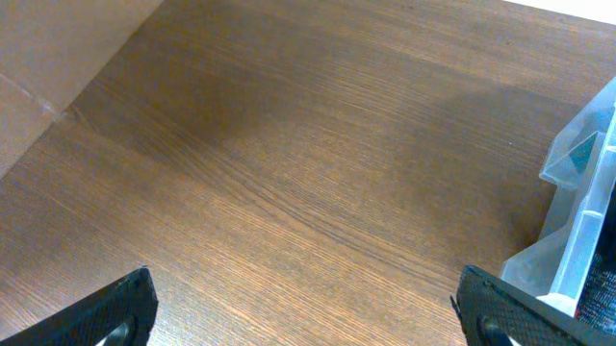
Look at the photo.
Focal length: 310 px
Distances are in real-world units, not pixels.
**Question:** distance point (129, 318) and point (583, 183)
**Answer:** ~0.260 m

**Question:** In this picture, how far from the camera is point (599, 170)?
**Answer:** ~0.197 m

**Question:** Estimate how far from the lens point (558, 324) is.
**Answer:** ~0.061 m

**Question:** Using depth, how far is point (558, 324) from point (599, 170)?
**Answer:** ~0.195 m

